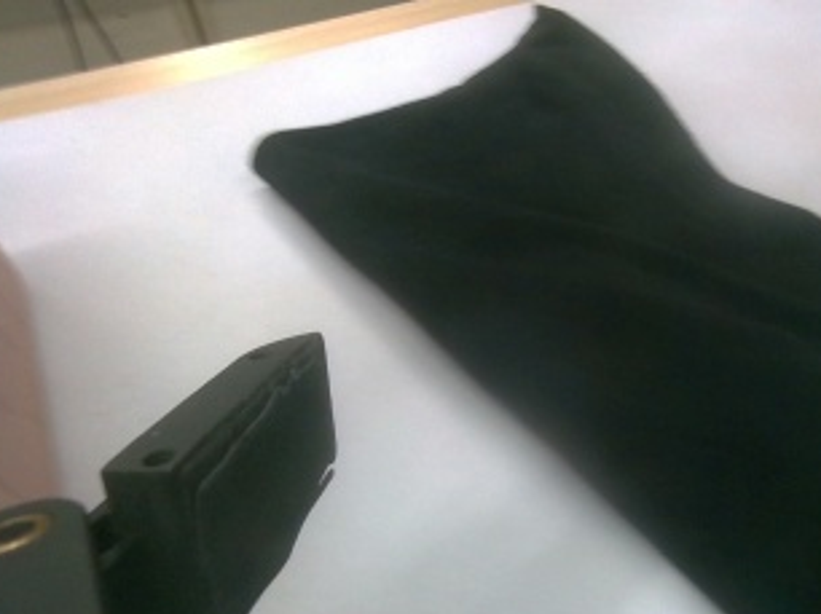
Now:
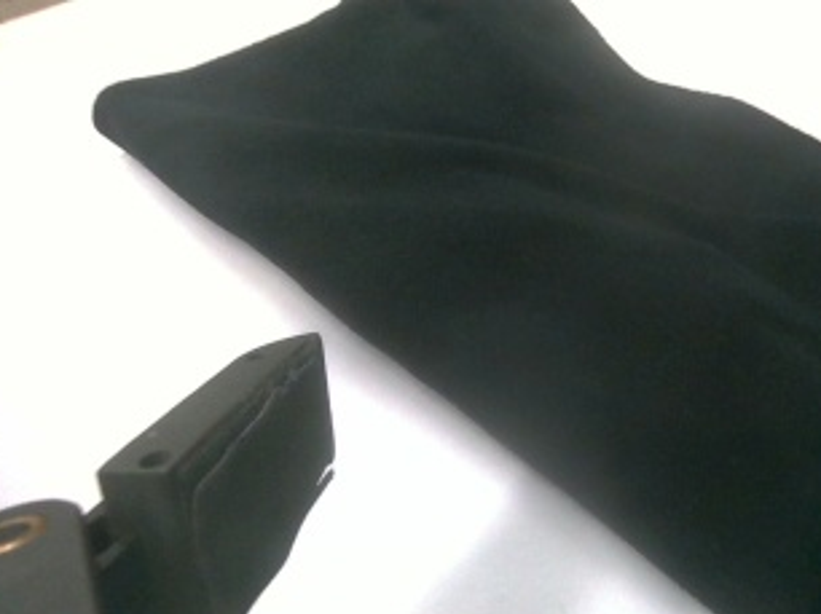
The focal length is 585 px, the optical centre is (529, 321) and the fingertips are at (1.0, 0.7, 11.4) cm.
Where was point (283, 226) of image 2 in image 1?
[418, 277]
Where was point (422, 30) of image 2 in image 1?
[540, 118]
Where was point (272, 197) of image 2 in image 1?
[408, 249]
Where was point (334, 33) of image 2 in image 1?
[459, 109]
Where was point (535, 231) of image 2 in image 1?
[625, 308]
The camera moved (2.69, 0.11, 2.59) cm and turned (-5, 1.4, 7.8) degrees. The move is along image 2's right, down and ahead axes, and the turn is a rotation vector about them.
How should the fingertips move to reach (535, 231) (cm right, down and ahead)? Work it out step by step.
Same point in image 1: (625, 308)
Lens distortion: small
Corrected for the turn = (625, 308) rotated by (5, -1.4, -7.8) degrees = (605, 245)
Disparity in x = 605 − 535 = 70 px
Pixels from centre = 605 − 529 = 76 px
Depth = (focal length × move right − pixels from centre × move ahead) ÷ disparity = (585 × 2.69 − 76 × 2.59) ÷ 70 = (1573.65 − 196.84) ÷ 70 = 1376.81 ÷ 70 = 19.7 cm
Right of the camera = (x − centre x) × depth ÷ focal length = (535 − 529) × 19.7 ÷ 585 = 0.2 cm
Down from the camera = (y − centre y) × depth ÷ focal length = (231 − 321) × 19.7 ÷ 585 = -3.0 cm
From the fingertips = (right, down, depth) − fingertips = (0.2, -3.0, 19.7) − (1.0, 0.7, 11.4) = (-0.8, -3.7, 8.3) cm
Would closing now pinch that exact spot? no
